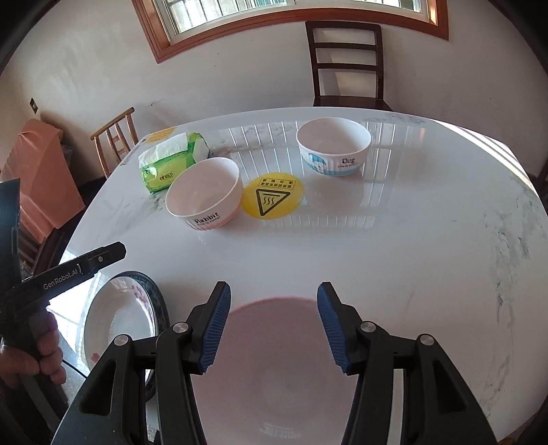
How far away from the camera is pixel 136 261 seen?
12.00 inches

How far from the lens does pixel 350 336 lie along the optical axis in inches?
2.78

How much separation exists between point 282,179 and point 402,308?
0.847ft

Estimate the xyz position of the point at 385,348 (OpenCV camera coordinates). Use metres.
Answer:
(0.041, 0.042, 0.060)

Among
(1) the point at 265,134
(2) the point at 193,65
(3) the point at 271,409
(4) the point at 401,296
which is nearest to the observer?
(3) the point at 271,409

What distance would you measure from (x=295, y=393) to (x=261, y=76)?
3.847 ft

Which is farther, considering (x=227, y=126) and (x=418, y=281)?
(x=227, y=126)

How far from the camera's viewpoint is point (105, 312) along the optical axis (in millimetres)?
231

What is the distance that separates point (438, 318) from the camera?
17.1 cm

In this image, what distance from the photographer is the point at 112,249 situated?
17.1 cm

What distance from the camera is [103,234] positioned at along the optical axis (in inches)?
14.64

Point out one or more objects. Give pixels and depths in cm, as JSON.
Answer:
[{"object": "pink-rimmed plate", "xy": [274, 377], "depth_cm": 17.7}, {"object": "round white marble bench", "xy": [377, 246], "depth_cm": 23.9}, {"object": "green tissue pack", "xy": [171, 161], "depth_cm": 34.7}, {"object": "yellow warning sticker", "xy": [273, 197], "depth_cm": 31.7}]

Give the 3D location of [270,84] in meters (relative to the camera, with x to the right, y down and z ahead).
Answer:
(-0.015, -0.756, 0.879)

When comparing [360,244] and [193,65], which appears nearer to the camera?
[360,244]

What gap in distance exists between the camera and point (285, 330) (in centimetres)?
16.6

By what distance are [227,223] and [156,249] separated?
0.131m

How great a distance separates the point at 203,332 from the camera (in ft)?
0.244

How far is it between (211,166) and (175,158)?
98mm
